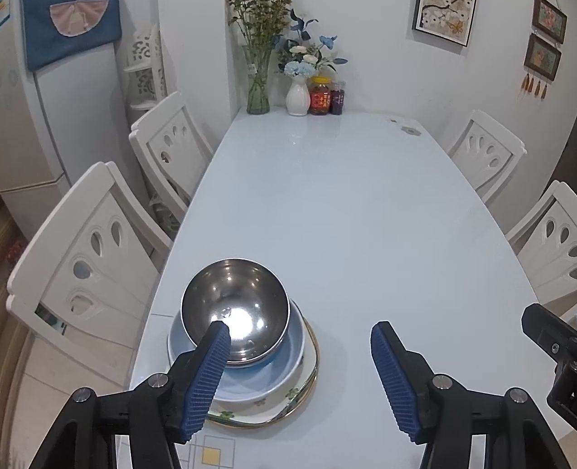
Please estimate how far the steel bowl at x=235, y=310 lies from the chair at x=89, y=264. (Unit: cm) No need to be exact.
About 28 centimetres

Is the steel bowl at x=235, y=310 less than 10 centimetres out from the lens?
No

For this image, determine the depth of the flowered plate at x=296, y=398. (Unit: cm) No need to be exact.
About 27 centimetres

